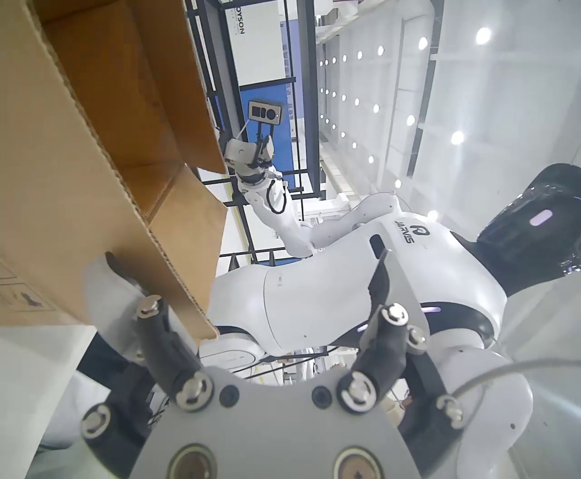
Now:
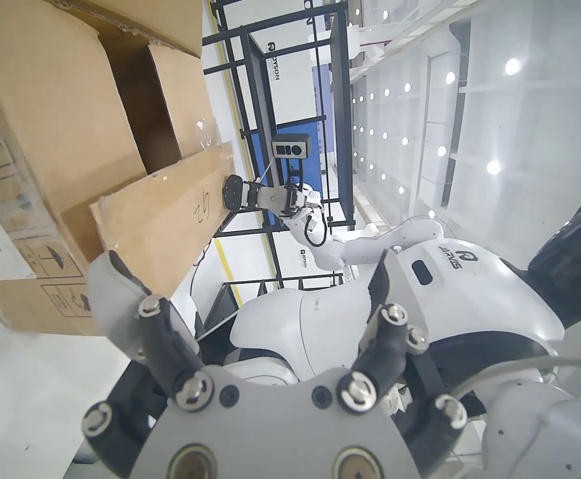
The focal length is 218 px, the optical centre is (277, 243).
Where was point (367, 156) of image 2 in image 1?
[339, 123]
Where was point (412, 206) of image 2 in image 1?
[381, 176]
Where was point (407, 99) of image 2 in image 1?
[380, 64]
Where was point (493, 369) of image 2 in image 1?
[438, 335]
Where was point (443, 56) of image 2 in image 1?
[417, 19]
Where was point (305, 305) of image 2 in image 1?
[269, 281]
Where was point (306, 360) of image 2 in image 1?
[270, 333]
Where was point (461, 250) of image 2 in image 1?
[415, 225]
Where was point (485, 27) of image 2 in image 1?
out of view
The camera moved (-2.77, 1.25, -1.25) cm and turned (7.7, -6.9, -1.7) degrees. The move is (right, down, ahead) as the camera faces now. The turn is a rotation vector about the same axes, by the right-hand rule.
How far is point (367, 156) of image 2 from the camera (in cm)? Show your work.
Match in image 1: (339, 123)
Lens distortion: small
Corrected for the turn = (339, 123) rotated by (-7.7, 6.9, 1.7) degrees = (367, 157)
Shift in y = 157 − 156 = 1 px, too small to triangulate
Estimated depth ≈ 583.6 cm
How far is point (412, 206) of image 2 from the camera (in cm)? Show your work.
Match in image 1: (381, 176)
Lens distortion: small
Corrected for the turn = (381, 176) rotated by (-7.7, 6.9, 1.7) degrees = (413, 207)
Shift in x = 413 − 412 = 1 px, too small to triangulate
Estimated depth ≈ 492.4 cm
